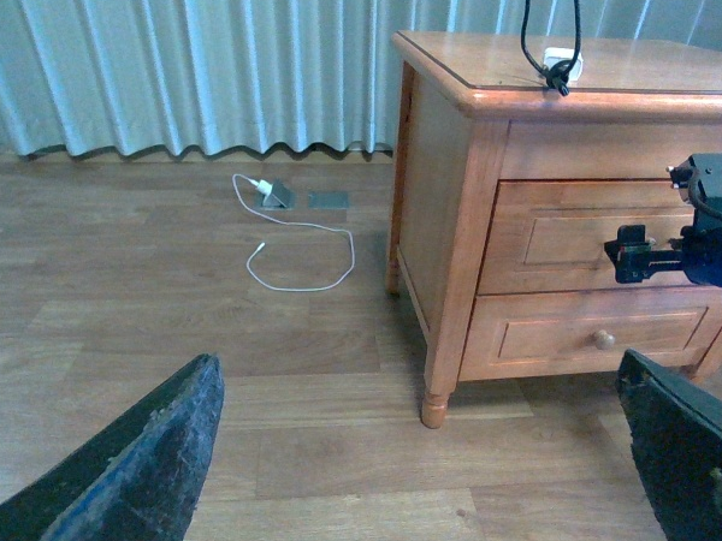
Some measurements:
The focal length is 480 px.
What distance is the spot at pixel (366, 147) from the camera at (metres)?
1.719 metres

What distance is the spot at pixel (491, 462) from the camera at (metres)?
0.689 metres

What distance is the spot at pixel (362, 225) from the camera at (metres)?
1.303 metres

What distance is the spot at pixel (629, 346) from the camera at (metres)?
0.672 metres

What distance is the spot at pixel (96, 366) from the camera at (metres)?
0.835 metres

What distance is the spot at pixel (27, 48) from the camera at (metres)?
1.418 metres

